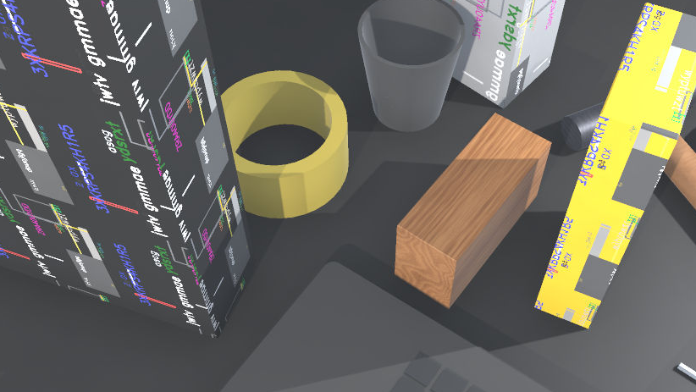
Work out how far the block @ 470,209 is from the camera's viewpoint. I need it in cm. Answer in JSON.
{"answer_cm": 52.6}

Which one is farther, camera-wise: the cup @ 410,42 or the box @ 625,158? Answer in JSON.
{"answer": "cup"}

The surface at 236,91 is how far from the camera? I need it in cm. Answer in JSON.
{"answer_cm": 60.4}

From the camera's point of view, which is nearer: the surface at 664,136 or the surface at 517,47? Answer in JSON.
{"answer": "surface at 664,136"}

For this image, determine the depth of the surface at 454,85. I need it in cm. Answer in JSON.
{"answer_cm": 66.8}

